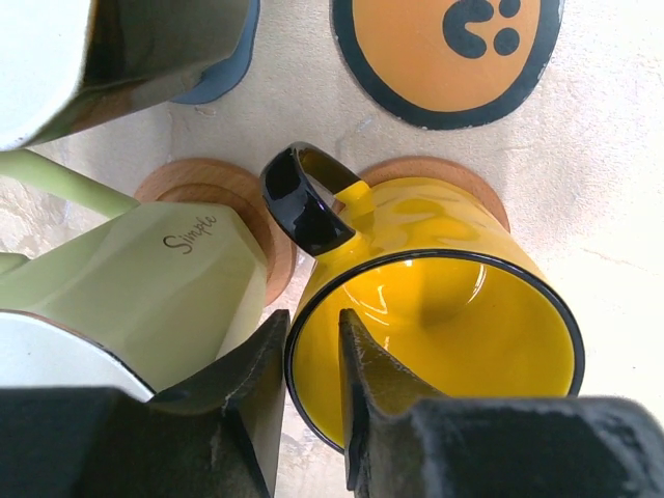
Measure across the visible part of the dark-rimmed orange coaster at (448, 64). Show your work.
Physical size ≈ 8.0 cm
Edge pixels: (348, 64), (546, 64)
Apparent size = 546 - 348 = 198 px
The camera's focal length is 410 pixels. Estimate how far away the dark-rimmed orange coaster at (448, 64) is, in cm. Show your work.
Depth = focal length × physical size / apparent size = 410 × 8.0 / 198 = 16.6 cm
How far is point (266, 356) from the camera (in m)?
0.10
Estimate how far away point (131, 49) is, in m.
0.08
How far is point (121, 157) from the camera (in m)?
0.20
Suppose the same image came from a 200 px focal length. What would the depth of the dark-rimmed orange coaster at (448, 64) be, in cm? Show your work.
Depth = focal length × physical size / apparent size = 200 × 8.0 / 198 = 8.1 cm
